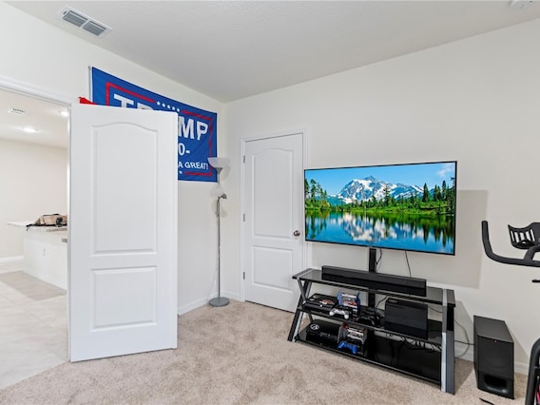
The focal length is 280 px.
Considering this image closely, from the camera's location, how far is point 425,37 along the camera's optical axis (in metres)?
2.27

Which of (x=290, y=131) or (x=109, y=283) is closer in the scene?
(x=109, y=283)

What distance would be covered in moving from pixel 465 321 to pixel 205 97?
11.7ft

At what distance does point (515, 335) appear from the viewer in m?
2.12

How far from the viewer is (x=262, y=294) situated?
3.44 meters

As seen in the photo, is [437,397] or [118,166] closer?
[437,397]

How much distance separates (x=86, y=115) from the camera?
2.23 metres

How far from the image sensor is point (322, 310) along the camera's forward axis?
2.46 meters

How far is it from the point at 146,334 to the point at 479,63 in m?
3.55

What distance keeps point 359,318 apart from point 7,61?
3.25 meters

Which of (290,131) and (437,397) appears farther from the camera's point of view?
(290,131)

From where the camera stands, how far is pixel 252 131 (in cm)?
350

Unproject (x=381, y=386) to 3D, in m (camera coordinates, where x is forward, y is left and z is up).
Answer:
(1.94, -0.78, -1.28)

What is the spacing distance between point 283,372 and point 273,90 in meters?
2.89

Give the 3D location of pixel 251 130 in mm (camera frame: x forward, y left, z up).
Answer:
(3507, 233, 903)

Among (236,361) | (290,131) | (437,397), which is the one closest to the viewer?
(437,397)

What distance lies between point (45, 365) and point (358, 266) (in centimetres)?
278

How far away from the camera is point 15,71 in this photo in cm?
200

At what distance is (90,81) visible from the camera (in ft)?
7.85

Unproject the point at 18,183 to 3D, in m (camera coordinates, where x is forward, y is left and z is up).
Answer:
(5.91, 5.32, 0.39)

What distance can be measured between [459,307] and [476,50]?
209 cm

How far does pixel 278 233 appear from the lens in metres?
3.32

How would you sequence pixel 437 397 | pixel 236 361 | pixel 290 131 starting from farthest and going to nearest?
pixel 290 131 > pixel 236 361 > pixel 437 397
